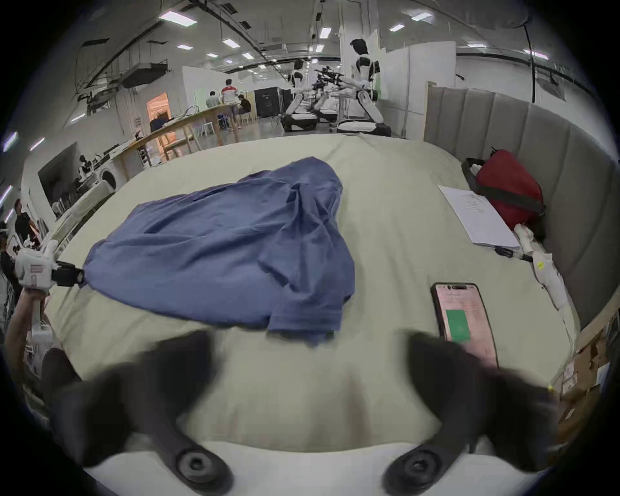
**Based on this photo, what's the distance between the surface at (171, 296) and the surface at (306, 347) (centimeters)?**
18.5 cm

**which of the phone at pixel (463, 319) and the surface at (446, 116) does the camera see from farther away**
the surface at (446, 116)

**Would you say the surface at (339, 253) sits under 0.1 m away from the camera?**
no

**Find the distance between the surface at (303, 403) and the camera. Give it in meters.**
0.121 m

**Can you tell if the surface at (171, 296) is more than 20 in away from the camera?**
no

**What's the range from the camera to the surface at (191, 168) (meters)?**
0.633 m

